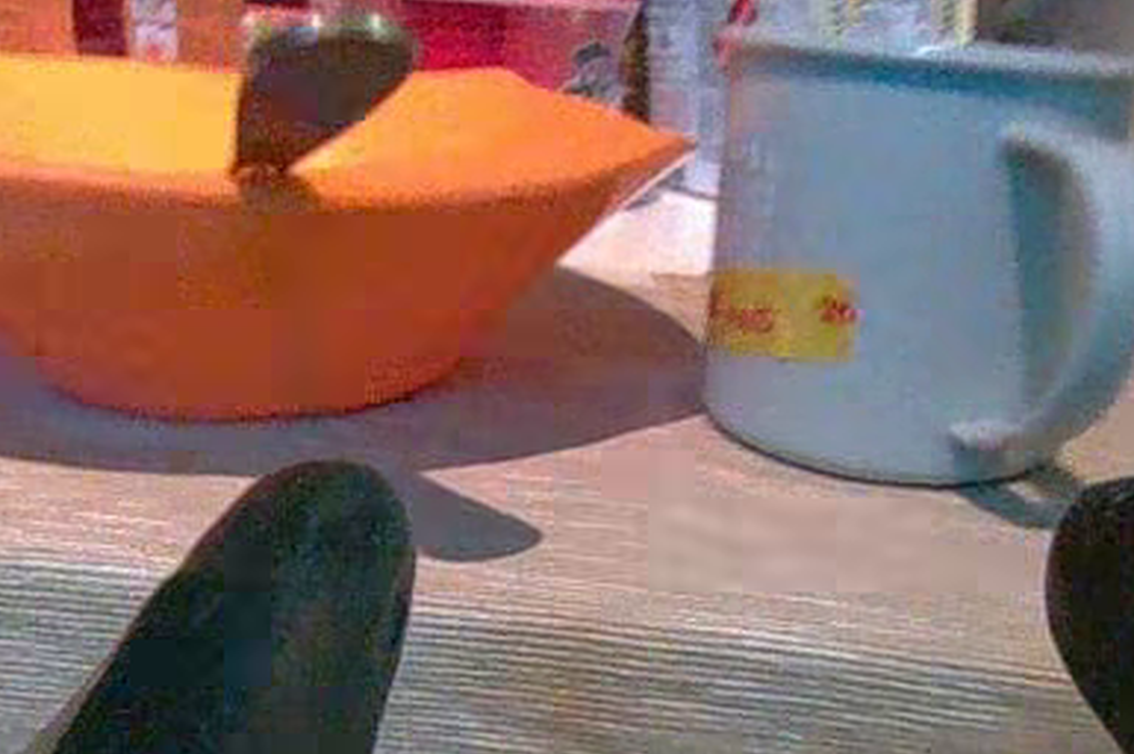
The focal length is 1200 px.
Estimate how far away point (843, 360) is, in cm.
22.0
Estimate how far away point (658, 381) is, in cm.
27.8
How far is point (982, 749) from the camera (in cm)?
17.1
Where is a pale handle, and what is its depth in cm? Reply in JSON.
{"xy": [1114, 198], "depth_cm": 18.3}
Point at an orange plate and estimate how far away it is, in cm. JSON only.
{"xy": [63, 198], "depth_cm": 16.7}
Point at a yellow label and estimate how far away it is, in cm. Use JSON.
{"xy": [796, 316], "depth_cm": 22.2}
